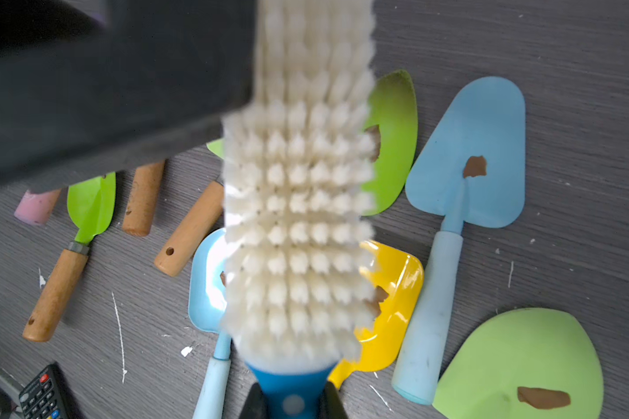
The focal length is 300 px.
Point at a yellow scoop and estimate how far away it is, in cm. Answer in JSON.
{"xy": [396, 274], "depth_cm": 20.1}
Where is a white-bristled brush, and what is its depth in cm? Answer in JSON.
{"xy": [319, 30], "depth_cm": 5.8}
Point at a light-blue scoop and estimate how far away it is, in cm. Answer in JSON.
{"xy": [206, 302], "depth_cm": 25.1}
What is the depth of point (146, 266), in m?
0.284
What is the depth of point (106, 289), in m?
0.294
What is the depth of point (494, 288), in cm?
19.7
